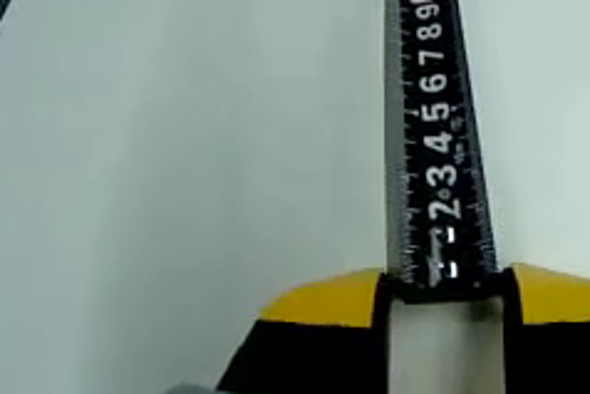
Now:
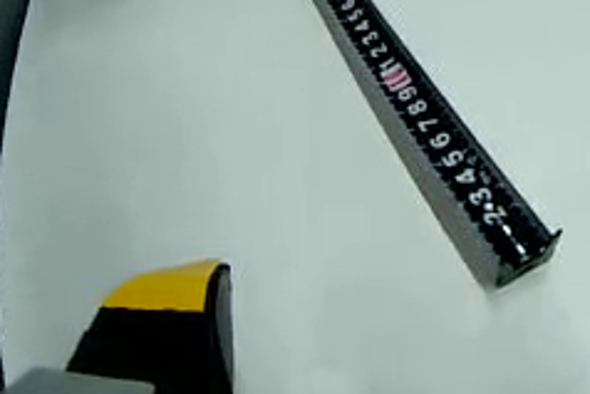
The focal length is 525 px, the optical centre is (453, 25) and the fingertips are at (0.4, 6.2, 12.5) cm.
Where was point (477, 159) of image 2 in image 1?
[461, 124]
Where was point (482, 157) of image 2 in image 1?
[468, 123]
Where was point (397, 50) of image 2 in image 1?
out of view
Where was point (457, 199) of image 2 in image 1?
[410, 168]
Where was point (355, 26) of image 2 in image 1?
out of view
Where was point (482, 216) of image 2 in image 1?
[428, 204]
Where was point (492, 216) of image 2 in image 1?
[440, 208]
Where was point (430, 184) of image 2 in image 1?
[395, 134]
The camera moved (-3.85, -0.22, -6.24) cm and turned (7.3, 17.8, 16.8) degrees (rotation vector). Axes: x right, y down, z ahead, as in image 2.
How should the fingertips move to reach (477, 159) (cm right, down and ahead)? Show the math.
In image 1: (461, 124)
Lens distortion: small
Corrected for the turn = (461, 124) rotated by (-7.3, -17.8, -16.8) degrees = (334, 218)
Disparity in x = 334 - 477 = -143 px
Pixels from centre = 334 - 453 = -119 px
Depth = (focal length · move right - pixels from centre · move ahead) / disparity = (525 · (-3.85) - (-119) · (-6.24)) / (-143) = (-2021.25 - 742.56) / (-143) = -2763.81 / (-143) = 19.3 cm
Right of the camera ≈ 0.9 cm
Down from the camera ≈ 5.1 cm
Offset = (right, down, depth) - fingertips = (0.9, 5.1, 19.3) - (0.4, 6.2, 12.5) = (0.5, -1.1, 6.8) cm
Between the fingers? no
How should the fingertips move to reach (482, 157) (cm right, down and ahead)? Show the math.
In image 1: (468, 123)
Lens distortion: small
Corrected for the turn = (468, 123) rotated by (-7.3, -17.8, -16.8) degrees = (341, 214)
Disparity in x = 341 - 482 = -141 px
Pixels from centre = 341 - 453 = -112 px
Depth = (focal length · move right - pixels from centre · move ahead) / disparity = (525 · (-3.85) - (-112) · (-6.24)) / (-141) = (-2021.25 - 698.88) / (-141) = -2720.13 / (-141) = 19.3 cm
Right of the camera ≈ 1.1 cm
Down from the camera ≈ 5.0 cm
Offset = (right, down, depth) - fingertips = (1.1, 5.0, 19.3) - (0.4, 6.2, 12.5) = (0.7, -1.2, 6.8) cm
Between the fingers? no
